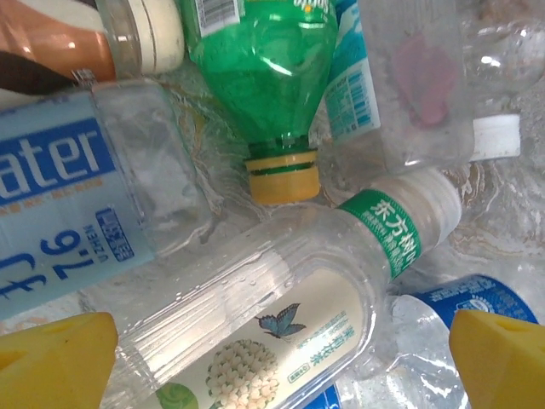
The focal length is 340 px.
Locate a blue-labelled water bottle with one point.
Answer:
[68,187]

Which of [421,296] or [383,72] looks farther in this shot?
[421,296]

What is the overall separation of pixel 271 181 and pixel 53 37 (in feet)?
0.286

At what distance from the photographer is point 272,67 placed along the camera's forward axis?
11.9 cm

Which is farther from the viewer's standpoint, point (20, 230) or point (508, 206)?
point (508, 206)

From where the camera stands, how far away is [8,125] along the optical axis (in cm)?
8.6

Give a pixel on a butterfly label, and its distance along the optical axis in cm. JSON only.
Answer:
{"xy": [281, 328], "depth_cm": 10.0}

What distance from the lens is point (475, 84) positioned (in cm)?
16.1

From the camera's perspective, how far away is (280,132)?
0.136 m

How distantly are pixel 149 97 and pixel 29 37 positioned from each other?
0.042 metres

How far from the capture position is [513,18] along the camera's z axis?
0.513ft

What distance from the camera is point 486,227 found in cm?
21.6

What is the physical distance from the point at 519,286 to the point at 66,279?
0.856 feet

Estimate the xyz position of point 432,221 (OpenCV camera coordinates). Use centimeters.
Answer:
(7.1, 0.7, 15.1)

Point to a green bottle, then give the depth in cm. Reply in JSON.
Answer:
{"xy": [272, 77], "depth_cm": 12.2}

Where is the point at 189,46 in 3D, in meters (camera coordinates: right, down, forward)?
(-0.034, -0.061, 0.128)

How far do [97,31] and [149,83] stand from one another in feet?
0.101

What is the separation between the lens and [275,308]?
10.2cm

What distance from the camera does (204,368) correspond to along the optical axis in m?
0.092
